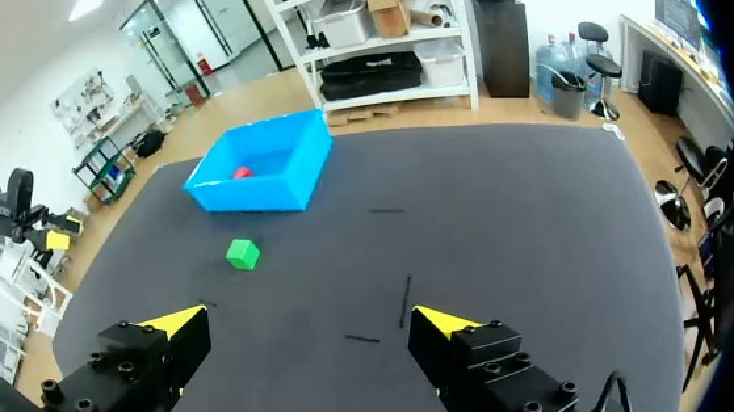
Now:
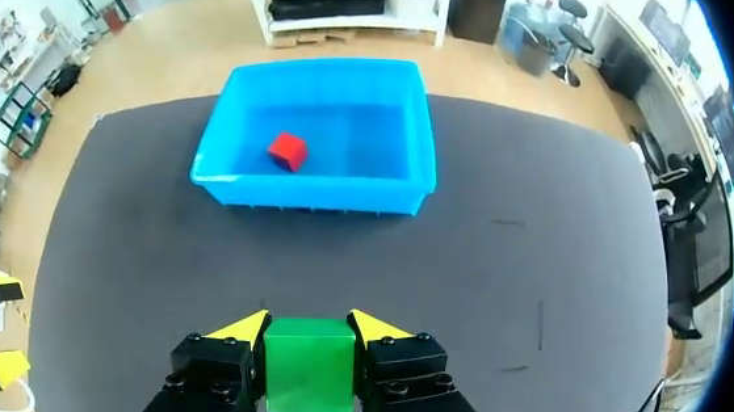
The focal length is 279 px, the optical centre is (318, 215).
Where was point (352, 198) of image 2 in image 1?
[260, 198]
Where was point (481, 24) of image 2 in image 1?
[512, 78]
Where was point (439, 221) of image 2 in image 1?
[324, 214]
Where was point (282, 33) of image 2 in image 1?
[335, 112]
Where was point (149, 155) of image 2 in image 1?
[184, 189]
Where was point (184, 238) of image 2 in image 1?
[186, 232]
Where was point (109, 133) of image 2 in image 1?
[164, 177]
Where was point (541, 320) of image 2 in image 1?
[406, 296]
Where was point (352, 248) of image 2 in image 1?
[263, 233]
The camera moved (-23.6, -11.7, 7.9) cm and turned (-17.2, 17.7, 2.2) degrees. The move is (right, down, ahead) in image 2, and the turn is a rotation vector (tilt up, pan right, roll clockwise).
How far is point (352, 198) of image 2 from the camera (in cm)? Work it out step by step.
In image 1: (260, 198)
Lens distortion: small
With the camera's turn undone = (260, 198) rotated by (17.2, -17.7, -2.2) degrees = (149, 105)
Parallax in x = 149 − 352 = -203 px
Pixels from centre = 149 − 318 = -169 px
Depth = (focal length × move right − pixels from centre × move ahead) / parallax = (279 × (-23.6) − (-169) × 7.9) / (-203) = (-6584.4 − (-1335.1)) / (-203) = -5249.3 / (-203) = 25.9 cm
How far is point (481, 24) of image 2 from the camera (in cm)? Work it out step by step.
In image 1: (512, 78)
Lens distortion: too large to triangulate
Depth by eye ≈ 125.4 cm
